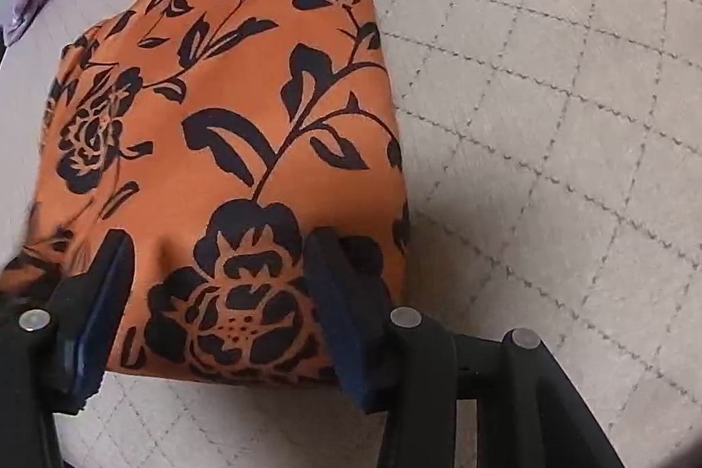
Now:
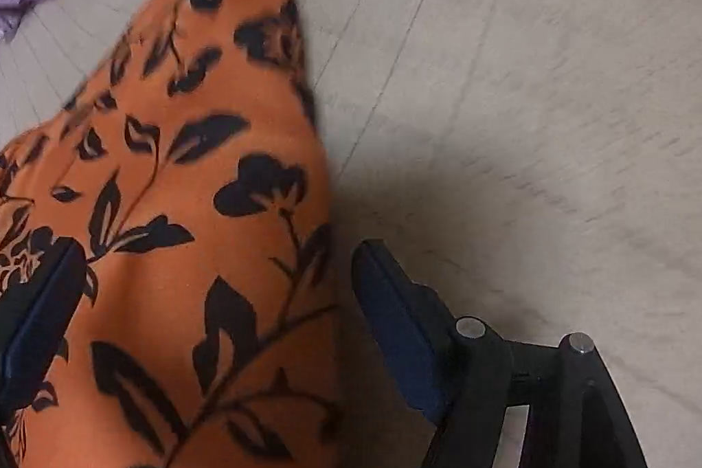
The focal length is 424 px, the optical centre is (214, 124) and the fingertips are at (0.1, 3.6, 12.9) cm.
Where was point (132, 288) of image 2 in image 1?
[223, 72]
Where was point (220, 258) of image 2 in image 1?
[300, 33]
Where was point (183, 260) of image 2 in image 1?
[269, 40]
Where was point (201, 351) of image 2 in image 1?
[288, 88]
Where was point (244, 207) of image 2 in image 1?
[316, 3]
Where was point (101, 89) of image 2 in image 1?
out of view
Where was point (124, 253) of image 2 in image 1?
[214, 57]
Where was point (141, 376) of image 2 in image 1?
[233, 120]
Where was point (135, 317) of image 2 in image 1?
[231, 85]
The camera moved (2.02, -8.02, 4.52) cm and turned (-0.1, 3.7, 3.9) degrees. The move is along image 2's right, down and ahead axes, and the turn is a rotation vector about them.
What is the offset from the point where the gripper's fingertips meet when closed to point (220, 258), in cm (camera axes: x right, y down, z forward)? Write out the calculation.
In image 1: (300, 33)
Lens distortion: small
With the camera's turn undone = (300, 33) rotated by (0.1, -3.7, -3.9) degrees = (266, 29)
Disparity in y = 29 - 258 = -229 px
Pixels from centre = 29 - 124 = -95 px
Depth = (focal length · move down - pixels from centre · move ahead) / disparity = (424 · (-8.02) - (-95) · 4.52) / (-229) = (-3400.48 - (-429.4)) / (-229) = -2971.08 / (-229) = 13.0 cm
Right of the camera ≈ 0.2 cm
Down from the camera ≈ 4.3 cm
Offset = (right, down, depth) - fingertips = (0.2, 4.3, 13.0) - (0.1, 3.6, 12.9) = (0.1, 0.7, 0.1) cm
Would closing now pinch that exact spot? yes
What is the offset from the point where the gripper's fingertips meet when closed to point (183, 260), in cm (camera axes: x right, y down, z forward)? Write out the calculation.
In image 1: (269, 40)
Lens distortion: small
With the camera's turn undone = (269, 40) rotated by (0.1, -3.7, -3.9) degrees = (236, 37)
Disparity in y = 37 - 260 = -223 px
Pixels from centre = 37 - 124 = -87 px
Depth = (focal length · move down - pixels from centre · move ahead) / disparity = (424 · (-8.02) - (-87) · 4.52) / (-223) = (-3400.48 - (-393.24)) / (-223) = -3007.24 / (-223) = 13.5 cm
Right of the camera ≈ -1.0 cm
Down from the camera ≈ 4.5 cm
Offset = (right, down, depth) - fingertips = (-1.0, 4.5, 13.5) - (0.1, 3.6, 12.9) = (-1.1, 0.9, 0.6) cm
Would closing now pinch that exact spot? yes
